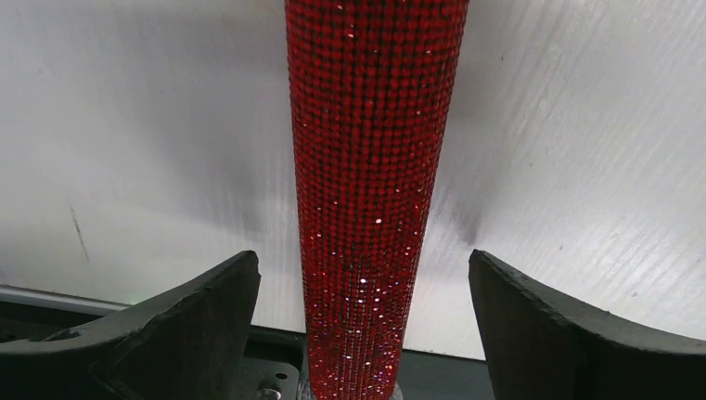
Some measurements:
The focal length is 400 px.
**Question:** For this image, is the spot at pixel <541, 133> less than 59 millimeters away from the camera? Reply YES or NO.
**Answer:** NO

**Question:** Depth check: which is nearer the camera, the spot at pixel <272, 306> or the spot at pixel <213, 347>?
**Answer:** spot at pixel <213, 347>

**Question:** How much distance separates the camera from the spot at pixel <635, 224> (mm)? Just the number.
**Answer:** 135

**Question:** How far back is the spot at pixel <438, 199> relative to the spot at pixel <673, 19>, as seen by the camera (mm)? Just the number.
**Answer:** 38

**Question:** From this vantage point, how far off is the spot at pixel <546, 260> (mm)? Just the number.
**Answer:** 149

